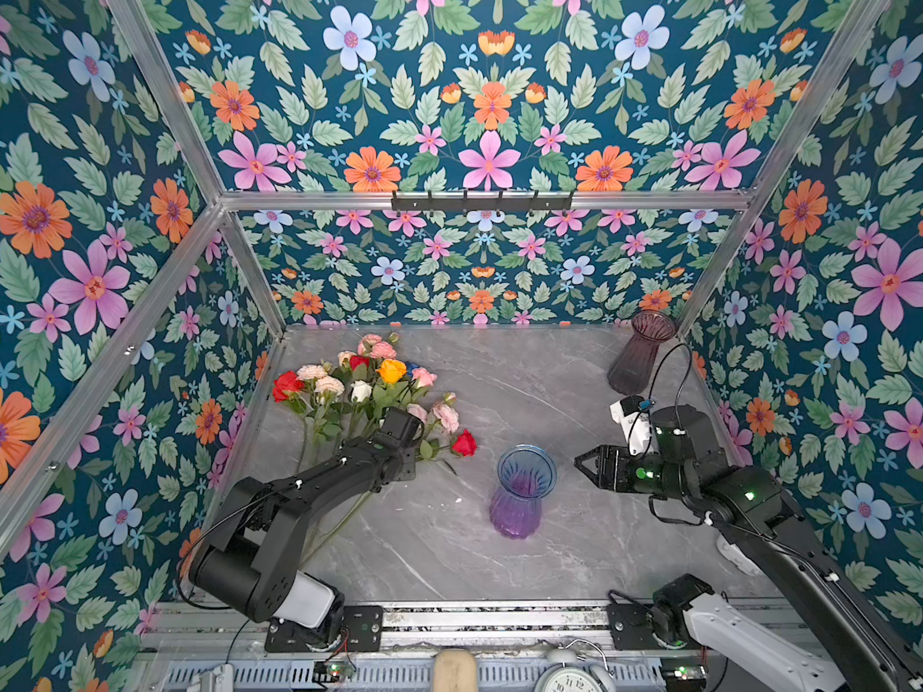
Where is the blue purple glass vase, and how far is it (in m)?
(528, 473), 0.770 m
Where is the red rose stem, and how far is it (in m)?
(464, 445), 0.945 m
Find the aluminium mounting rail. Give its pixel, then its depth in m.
(559, 628), 0.760 m
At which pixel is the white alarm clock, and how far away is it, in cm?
(582, 658), 70.2 cm
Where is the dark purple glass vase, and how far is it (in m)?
(630, 372), 1.062 m
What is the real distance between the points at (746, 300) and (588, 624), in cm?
80.1
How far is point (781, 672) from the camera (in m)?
0.502
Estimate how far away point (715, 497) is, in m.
0.487
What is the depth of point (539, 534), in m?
0.858
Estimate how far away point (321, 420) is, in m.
0.985
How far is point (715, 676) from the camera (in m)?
0.703
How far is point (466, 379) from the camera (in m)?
1.107
